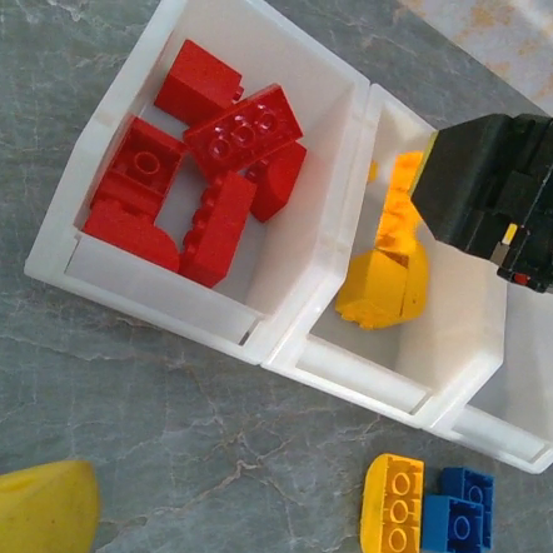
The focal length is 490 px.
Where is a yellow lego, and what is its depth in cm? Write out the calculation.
Pixel: (394, 478)
Edge pixels: (362, 511), (421, 513)
Size in pixels = sqrt((421 - 362)^2 + (513 - 511)^2) = 59 px
Physical size ≈ 3.8 cm
Distance from the camera = focal length * physical size / size in pixels = 490 * 3.8 / 59 = 31.6 cm
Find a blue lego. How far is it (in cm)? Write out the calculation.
Pixel: (451, 519)
Edge pixels: (422, 524), (482, 527)
Size in pixels = sqrt((482 - 422)^2 + (527 - 524)^2) = 60 px
Physical size ≈ 3.8 cm
Distance from the camera = focal length * physical size / size in pixels = 490 * 3.8 / 60 = 31.0 cm
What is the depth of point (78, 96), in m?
0.279
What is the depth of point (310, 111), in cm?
31.7
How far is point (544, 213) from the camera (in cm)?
19.6
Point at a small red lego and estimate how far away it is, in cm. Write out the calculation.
Pixel: (200, 88)
Edge pixels: (183, 120), (218, 59)
Size in pixels = sqrt((218 - 183)^2 + (120 - 59)^2) = 70 px
Physical size ≈ 4.3 cm
Distance from the camera = focal length * physical size / size in pixels = 490 * 4.3 / 70 = 30.1 cm
